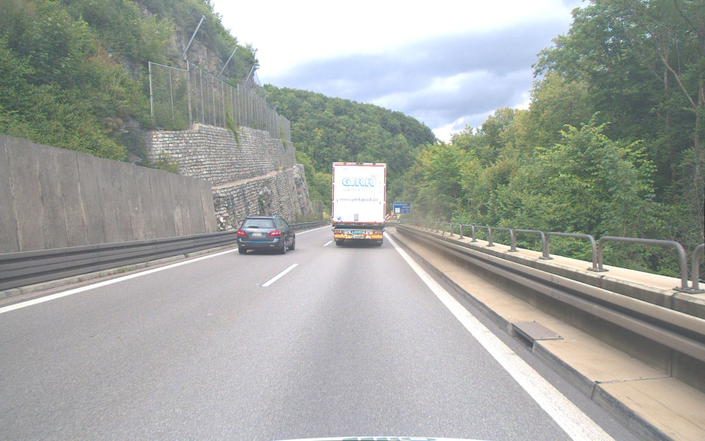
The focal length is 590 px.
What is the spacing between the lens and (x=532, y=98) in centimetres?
5610

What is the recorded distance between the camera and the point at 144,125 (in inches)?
1090

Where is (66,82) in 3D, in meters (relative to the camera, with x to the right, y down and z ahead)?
(-10.75, -4.71, 21.85)

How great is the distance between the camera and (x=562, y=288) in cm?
770

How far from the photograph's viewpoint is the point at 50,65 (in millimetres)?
21233

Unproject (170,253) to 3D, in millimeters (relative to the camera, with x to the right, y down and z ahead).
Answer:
(-6344, 1168, 20066)

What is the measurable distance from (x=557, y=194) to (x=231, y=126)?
22.7 metres

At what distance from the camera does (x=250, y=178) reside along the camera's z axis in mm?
43150

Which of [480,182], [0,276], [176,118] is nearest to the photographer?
[0,276]

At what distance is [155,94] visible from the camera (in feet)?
106

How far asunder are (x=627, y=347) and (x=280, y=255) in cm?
1702

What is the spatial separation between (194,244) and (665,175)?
28.6 meters

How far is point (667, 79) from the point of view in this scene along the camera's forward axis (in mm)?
33889

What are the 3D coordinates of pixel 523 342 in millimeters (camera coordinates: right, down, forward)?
(2056, 1490, 7395)

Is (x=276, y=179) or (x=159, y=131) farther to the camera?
(x=276, y=179)

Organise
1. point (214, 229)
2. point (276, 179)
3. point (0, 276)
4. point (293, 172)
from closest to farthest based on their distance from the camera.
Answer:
1. point (0, 276)
2. point (214, 229)
3. point (276, 179)
4. point (293, 172)

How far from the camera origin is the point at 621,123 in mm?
40862

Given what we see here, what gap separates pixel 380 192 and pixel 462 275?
13.8m

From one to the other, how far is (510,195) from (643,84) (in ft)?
41.6

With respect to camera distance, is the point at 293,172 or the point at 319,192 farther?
the point at 293,172

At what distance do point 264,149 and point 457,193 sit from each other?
57.8ft

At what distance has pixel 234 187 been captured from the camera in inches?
1344

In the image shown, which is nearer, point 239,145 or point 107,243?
point 107,243
